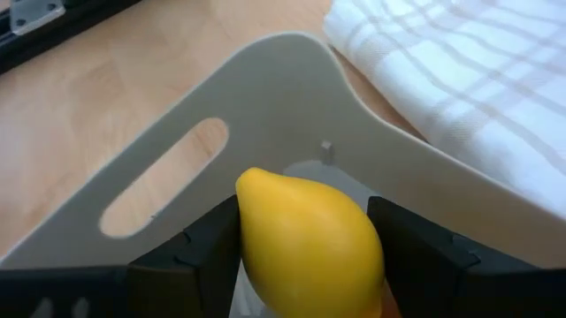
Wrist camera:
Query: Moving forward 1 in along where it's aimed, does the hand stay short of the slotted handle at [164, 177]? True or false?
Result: true
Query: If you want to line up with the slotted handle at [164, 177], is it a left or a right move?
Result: left
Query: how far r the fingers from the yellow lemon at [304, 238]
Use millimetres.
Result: 32 mm
